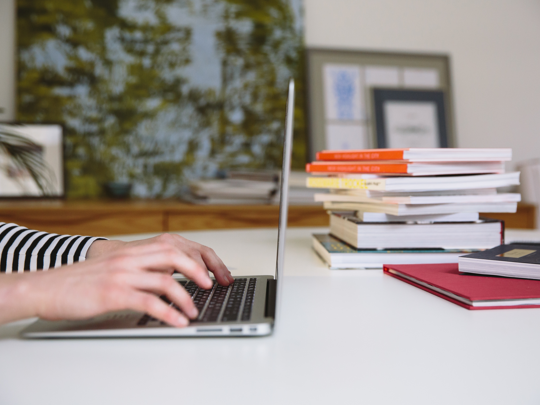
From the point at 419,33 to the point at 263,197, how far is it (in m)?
1.46

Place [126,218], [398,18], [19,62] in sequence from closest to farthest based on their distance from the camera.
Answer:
[126,218] < [19,62] < [398,18]

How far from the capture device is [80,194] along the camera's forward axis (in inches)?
90.4

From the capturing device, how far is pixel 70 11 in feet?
7.45

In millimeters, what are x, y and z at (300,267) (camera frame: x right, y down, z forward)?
(59, 127, 855)

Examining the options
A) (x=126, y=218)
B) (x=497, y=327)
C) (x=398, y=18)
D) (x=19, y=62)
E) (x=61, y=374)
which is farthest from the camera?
(x=398, y=18)

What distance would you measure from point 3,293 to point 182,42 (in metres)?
2.19

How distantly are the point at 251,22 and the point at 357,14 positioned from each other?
0.64m

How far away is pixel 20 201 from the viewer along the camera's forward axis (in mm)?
2051

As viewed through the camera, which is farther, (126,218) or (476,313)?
(126,218)

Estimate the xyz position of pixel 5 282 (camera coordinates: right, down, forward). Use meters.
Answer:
(-0.27, 0.08, 0.45)

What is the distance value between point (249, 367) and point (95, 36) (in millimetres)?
2324

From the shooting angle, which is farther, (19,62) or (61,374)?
(19,62)

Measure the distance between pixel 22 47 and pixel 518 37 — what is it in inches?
114

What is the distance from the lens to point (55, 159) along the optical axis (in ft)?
7.33

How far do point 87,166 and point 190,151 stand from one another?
529 mm

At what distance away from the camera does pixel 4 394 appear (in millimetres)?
361

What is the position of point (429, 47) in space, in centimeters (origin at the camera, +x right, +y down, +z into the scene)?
(97, -95, 268)

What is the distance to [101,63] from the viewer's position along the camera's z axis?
232 cm

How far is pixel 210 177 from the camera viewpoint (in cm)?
245

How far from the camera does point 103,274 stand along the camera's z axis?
46 centimetres

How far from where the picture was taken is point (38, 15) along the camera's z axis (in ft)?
7.37

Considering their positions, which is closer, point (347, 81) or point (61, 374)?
point (61, 374)
